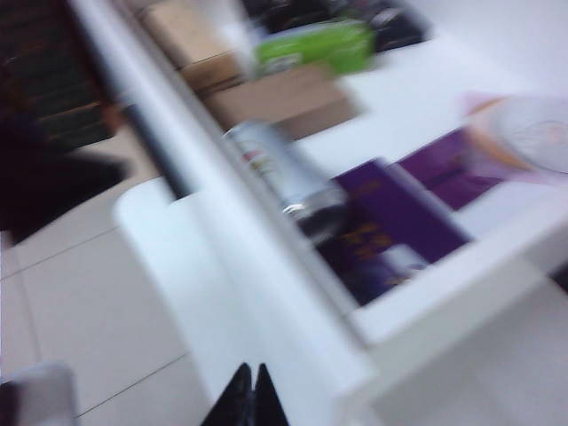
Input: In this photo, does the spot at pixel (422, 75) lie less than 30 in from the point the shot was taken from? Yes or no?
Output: yes
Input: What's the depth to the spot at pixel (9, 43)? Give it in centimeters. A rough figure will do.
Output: approx. 153 cm
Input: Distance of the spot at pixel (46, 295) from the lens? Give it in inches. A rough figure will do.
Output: approx. 55 in
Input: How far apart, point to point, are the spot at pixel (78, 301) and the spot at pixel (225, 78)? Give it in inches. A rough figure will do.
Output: approx. 48 in
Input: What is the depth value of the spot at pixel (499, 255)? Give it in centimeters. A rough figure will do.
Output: approx. 23 cm
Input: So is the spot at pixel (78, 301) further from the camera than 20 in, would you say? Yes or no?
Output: yes
